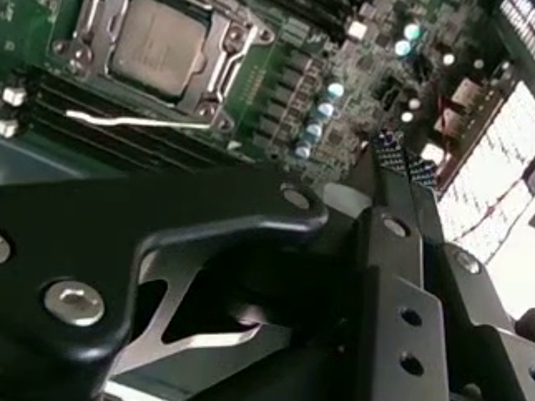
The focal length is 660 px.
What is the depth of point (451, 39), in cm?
33.8
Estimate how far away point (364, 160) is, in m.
0.158
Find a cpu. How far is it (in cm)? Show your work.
Pixel: (163, 37)
Opposite edges: (140, 85), (177, 7)
Size in pixels = √((177 - 140)² + (85 - 7)²) = 86 px
Real size ≈ 4.6 cm
Distance = focal length × real size / size in pixels = 660 × 4.6 / 86 = 35.3 cm
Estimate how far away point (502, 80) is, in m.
0.327
